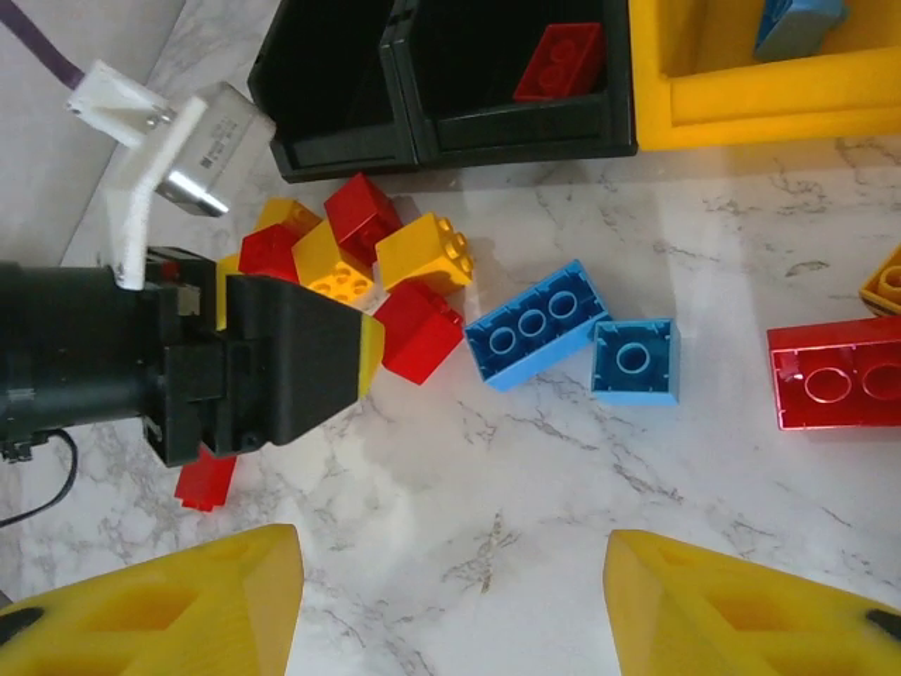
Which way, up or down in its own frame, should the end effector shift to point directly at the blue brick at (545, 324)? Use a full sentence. For pointing at the blue brick at (545, 324), the required vertical shift in gripper coordinates is down.
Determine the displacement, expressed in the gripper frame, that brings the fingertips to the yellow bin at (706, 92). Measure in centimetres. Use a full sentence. Seen from the gripper's frame, the fingertips reach the yellow bin by moving 10.1 cm right, 7.1 cm up and 17.6 cm forward.
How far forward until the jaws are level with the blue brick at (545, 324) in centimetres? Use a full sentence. The forward distance from the fingertips along the gripper's axis to the blue brick at (545, 324) is 16.0 cm.
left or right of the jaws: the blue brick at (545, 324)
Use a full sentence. In this image, the blue brick at (545, 324) sits on the gripper's right.
